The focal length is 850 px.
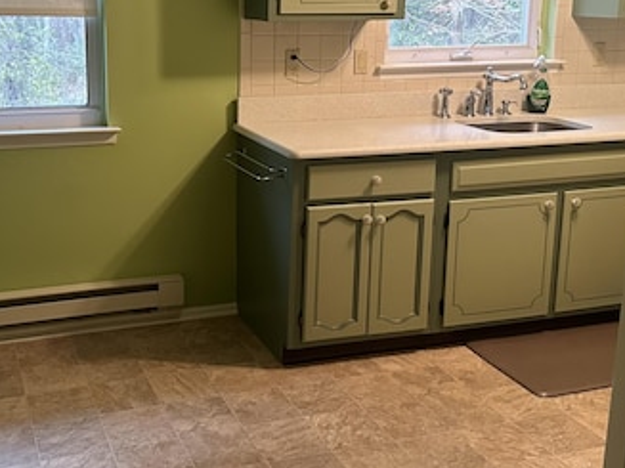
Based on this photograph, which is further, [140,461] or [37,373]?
[37,373]

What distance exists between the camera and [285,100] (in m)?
3.68

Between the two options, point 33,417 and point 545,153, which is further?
point 545,153

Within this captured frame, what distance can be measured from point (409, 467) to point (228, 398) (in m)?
0.72

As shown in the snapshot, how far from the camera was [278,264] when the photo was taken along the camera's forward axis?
3.37 m

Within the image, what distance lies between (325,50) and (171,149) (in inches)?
31.8

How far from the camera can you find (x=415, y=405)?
3140mm

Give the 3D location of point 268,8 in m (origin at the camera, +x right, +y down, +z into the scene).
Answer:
(-0.17, -0.89, 3.29)

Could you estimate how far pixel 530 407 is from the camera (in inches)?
125

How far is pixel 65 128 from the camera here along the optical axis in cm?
337

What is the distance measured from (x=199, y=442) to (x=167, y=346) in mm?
748

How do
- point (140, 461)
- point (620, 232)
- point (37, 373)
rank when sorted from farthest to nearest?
point (620, 232) → point (37, 373) → point (140, 461)

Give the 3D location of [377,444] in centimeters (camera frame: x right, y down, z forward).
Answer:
(20, 68, 287)

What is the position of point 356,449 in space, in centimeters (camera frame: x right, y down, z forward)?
(13, 69, 283)

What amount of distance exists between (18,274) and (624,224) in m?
2.56

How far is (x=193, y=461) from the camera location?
271 cm

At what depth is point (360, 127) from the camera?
3.62 meters

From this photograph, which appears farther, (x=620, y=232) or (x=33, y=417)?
(x=620, y=232)

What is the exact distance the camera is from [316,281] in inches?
130

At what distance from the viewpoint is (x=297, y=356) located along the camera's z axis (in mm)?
3390

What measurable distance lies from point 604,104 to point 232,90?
1926mm

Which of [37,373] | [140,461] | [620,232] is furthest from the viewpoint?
[620,232]

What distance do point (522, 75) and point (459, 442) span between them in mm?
1915
